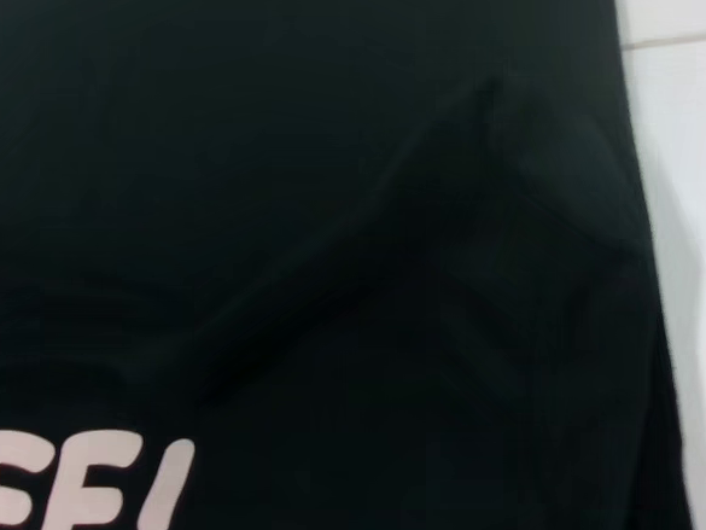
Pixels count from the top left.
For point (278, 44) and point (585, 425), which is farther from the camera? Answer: point (278, 44)
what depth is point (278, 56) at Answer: roughly 34.3 cm
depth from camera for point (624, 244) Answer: roughly 25.3 cm
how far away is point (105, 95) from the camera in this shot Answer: roughly 35.8 cm
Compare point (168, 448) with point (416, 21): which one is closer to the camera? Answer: point (168, 448)
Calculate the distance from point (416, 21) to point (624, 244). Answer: roughly 14.3 cm
